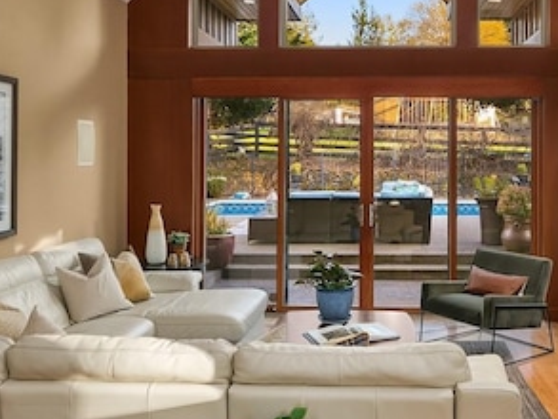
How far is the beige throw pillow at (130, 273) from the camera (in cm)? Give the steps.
Endpoints: (122, 251), (143, 301)
True span ≈ 40.4 cm
Span in the image = √((143 − 122)² + (301 − 251)²) = 54 px
Focal length ≈ 660 px
Distance = focal length × true span ÷ span in the image = 660 × 40.4 ÷ 54 = 493.8 cm
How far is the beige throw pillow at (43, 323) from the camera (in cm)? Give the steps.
Endpoints: (22, 332), (65, 331)
True span ≈ 19.4 cm
Span in the image = √((65 − 22)² + (332 − 331)²) = 43 px
Distance = focal length × true span ÷ span in the image = 660 × 19.4 ÷ 43 = 297.8 cm
